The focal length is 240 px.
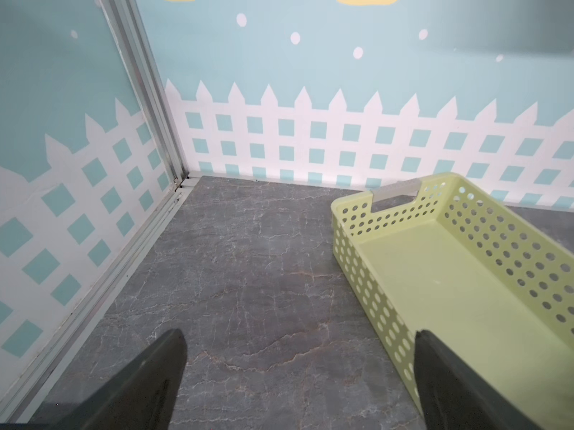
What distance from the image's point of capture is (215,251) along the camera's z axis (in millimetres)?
362

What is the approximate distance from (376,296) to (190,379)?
20.3 centimetres

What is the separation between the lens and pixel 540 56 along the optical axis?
0.315 metres

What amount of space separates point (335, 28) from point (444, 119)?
0.226m

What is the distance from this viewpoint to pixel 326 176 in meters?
0.495

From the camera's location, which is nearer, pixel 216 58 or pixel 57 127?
pixel 57 127

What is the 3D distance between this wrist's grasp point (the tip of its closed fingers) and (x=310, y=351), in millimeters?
191

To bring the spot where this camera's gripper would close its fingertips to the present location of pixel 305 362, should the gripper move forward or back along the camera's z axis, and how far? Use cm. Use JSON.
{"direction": "forward", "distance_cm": 16.0}

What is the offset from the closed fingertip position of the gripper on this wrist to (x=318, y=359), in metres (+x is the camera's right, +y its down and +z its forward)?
(0.031, 0.095, 0.161)

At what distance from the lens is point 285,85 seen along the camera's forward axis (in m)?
0.400

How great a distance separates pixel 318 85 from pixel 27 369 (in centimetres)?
51.2

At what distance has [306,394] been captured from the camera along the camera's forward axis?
236 millimetres

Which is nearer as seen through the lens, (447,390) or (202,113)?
(447,390)

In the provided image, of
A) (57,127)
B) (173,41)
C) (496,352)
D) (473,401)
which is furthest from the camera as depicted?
(173,41)

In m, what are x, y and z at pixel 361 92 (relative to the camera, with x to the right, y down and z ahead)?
(0.123, -0.189, 0.385)

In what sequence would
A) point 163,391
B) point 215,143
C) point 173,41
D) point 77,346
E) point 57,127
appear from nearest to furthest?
point 163,391
point 77,346
point 57,127
point 173,41
point 215,143

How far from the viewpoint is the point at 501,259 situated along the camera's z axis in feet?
0.998

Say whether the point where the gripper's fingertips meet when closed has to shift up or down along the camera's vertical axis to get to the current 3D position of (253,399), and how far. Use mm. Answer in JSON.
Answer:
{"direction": "down", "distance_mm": 116}

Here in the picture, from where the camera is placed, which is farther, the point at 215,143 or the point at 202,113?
the point at 215,143

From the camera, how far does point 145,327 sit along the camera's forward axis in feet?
0.943

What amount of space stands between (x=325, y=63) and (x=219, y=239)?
305mm

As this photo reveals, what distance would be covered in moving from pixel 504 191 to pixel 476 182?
0.192ft

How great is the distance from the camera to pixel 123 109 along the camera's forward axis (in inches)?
15.70

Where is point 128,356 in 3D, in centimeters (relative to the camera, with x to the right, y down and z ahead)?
(-16.7, 14.0, 26.7)

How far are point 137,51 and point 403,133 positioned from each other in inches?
17.87

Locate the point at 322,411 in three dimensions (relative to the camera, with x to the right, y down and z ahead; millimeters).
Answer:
(34, 171, 227)

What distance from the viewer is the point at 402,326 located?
20.9cm
